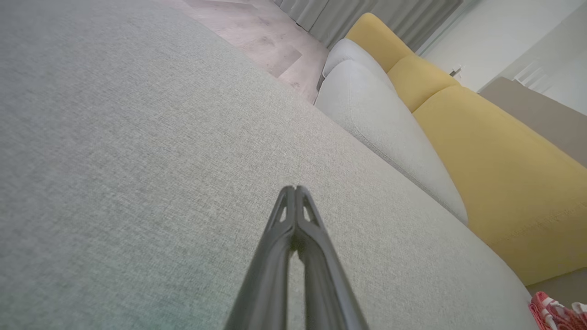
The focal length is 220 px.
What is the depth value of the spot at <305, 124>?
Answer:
30.5 cm
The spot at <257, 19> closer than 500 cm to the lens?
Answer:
yep
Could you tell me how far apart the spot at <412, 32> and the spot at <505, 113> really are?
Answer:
272.7 cm
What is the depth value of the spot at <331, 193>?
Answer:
23.3 cm
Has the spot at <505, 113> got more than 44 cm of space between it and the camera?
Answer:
yep
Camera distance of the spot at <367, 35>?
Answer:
241.8 cm
